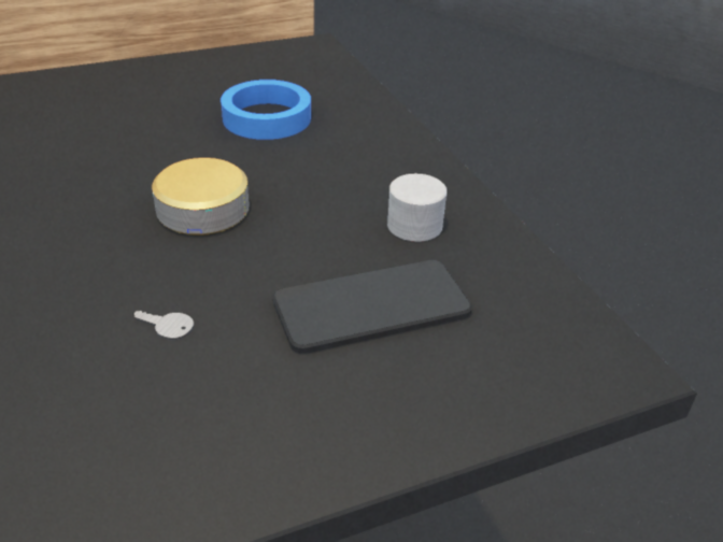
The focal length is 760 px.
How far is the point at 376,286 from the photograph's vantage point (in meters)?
0.62

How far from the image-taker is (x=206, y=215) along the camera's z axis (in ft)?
2.17

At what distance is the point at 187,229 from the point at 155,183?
0.176 feet

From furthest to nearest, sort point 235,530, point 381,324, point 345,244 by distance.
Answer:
point 345,244 > point 381,324 > point 235,530

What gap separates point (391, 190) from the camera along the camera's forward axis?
2.203 ft

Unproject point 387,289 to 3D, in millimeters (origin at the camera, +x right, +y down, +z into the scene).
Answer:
(21, 15, 614)

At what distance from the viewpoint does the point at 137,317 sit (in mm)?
586

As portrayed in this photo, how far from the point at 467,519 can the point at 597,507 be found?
0.27 metres

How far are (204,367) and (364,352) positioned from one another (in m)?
0.12

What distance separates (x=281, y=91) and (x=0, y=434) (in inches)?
20.30

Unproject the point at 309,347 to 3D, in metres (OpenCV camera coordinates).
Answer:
(-0.039, 0.057, 0.562)

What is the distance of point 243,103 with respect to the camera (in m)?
0.88

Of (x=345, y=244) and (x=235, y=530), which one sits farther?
(x=345, y=244)

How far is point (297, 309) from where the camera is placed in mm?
592

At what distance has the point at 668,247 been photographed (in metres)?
2.26

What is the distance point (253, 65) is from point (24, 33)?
315 mm

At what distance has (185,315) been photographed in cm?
58.9

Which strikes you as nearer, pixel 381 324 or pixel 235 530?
pixel 235 530

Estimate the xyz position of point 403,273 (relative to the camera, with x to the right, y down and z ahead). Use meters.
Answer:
(0.035, 0.002, 0.632)

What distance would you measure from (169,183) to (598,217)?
1.93 meters

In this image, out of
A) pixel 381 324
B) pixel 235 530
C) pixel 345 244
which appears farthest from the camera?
pixel 345 244

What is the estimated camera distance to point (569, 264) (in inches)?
85.97
